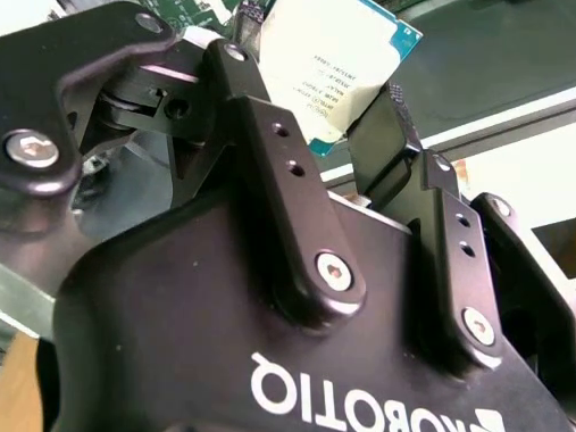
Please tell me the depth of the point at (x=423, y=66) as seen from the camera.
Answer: About 27.1 centimetres.
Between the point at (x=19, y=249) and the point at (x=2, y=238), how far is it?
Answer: About 0.3 centimetres.
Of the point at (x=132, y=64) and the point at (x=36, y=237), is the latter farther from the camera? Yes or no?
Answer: No.
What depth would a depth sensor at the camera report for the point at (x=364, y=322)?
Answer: About 6.8 centimetres.
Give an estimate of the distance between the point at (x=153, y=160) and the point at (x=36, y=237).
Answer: About 24.7 centimetres.
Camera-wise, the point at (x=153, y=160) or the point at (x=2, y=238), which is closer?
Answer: The point at (x=2, y=238).
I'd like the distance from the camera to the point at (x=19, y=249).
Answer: About 6.2 centimetres.
